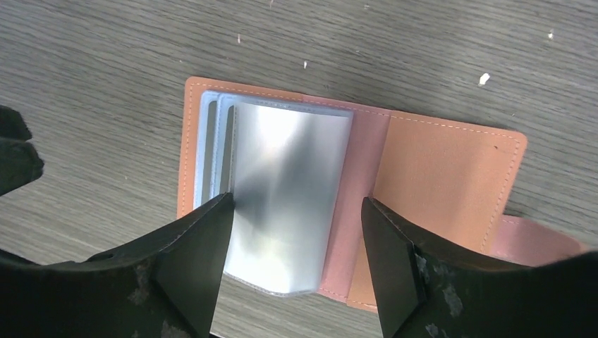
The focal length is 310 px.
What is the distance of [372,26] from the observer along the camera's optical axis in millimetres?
137

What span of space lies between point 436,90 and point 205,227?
0.12m

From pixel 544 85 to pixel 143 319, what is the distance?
17.0 cm

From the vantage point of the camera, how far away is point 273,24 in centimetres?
14.3

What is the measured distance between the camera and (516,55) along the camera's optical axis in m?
0.13

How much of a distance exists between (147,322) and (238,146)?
8.0 cm

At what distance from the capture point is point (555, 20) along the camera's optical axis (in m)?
0.12

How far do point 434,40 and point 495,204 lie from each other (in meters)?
0.08

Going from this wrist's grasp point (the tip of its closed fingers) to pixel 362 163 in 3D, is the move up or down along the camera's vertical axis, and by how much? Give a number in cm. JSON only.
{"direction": "up", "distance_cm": 2.0}

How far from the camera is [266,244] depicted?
0.14 m

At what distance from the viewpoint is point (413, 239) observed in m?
0.09

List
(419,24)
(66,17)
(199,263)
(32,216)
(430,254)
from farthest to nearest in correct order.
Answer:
(32,216), (66,17), (419,24), (199,263), (430,254)

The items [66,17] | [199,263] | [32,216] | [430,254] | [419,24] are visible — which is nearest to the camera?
[430,254]

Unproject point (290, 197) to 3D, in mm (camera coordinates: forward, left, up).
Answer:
(132, 5, -12)

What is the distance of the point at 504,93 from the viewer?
0.13 m

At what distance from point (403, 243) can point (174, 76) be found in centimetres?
13.6

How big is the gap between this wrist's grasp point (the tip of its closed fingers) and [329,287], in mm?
55

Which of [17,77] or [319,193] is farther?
[17,77]

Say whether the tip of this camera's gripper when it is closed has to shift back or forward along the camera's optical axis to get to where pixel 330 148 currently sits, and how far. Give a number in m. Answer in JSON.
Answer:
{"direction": "back", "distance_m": 0.018}

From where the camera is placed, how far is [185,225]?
10.3 centimetres

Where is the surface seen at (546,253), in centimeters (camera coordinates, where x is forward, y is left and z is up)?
(14.8, -12.0, -4.1)

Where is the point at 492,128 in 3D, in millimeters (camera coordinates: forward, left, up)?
(137, -87, 19)

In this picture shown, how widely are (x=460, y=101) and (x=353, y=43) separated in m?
0.06

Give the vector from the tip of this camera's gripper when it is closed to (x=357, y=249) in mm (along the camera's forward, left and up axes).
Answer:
(10, -33, -25)

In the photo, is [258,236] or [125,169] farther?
[125,169]

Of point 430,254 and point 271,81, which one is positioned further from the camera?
point 271,81

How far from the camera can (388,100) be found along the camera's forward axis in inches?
5.62
